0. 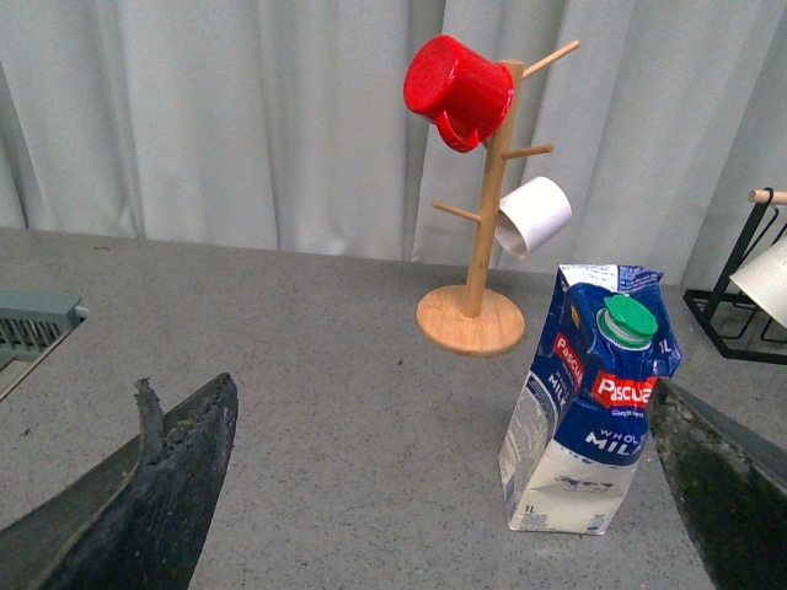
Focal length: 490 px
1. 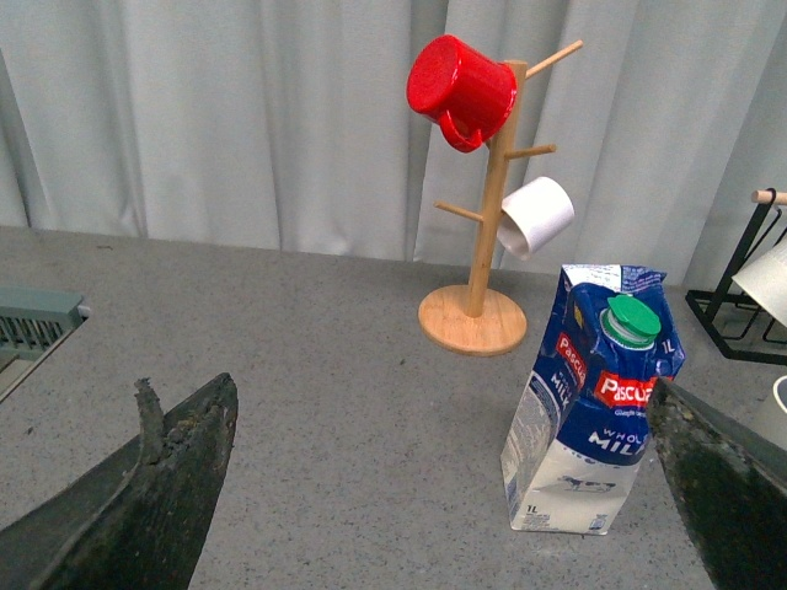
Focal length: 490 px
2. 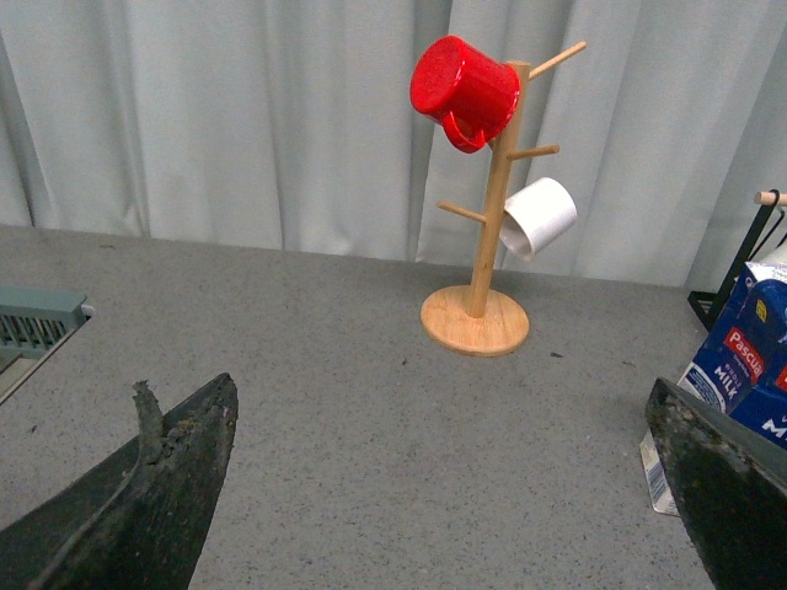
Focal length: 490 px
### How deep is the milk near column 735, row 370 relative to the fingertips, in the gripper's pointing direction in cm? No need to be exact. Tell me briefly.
The milk near column 735, row 370: 19 centimetres.

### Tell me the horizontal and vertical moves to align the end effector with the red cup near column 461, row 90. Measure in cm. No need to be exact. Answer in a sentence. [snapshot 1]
Move 5 centimetres to the right and 2 centimetres up to align with the red cup near column 461, row 90.

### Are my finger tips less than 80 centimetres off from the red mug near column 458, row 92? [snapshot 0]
yes

